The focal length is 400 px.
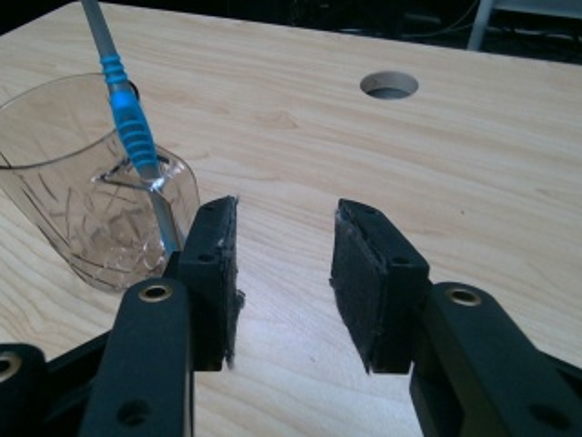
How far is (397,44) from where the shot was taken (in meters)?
0.414

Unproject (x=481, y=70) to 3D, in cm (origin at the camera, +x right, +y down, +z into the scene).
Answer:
(16.9, -13.3, 36.9)

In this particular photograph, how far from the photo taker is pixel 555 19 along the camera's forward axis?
1.743 metres

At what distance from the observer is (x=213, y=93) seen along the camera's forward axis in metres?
0.374

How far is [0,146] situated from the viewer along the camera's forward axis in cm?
17.7

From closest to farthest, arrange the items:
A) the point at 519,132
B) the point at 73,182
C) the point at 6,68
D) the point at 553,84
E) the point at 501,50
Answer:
the point at 73,182 < the point at 519,132 < the point at 553,84 < the point at 6,68 < the point at 501,50

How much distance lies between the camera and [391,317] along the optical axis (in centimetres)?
7.8

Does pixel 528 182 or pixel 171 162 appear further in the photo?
pixel 528 182

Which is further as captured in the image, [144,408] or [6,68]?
[6,68]

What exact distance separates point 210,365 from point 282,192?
20.4 cm

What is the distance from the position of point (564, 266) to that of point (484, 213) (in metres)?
0.049

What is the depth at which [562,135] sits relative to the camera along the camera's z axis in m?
0.302

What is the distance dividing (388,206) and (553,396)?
0.700 ft

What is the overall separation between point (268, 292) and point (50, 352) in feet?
0.403

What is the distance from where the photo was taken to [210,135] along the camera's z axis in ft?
1.076

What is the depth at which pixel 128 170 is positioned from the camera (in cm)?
16.5

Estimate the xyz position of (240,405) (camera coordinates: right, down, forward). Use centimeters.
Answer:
(-2.3, 8.6, 18.1)

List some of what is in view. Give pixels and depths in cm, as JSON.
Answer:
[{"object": "tumbler", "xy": [51, 182], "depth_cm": 15.7}]
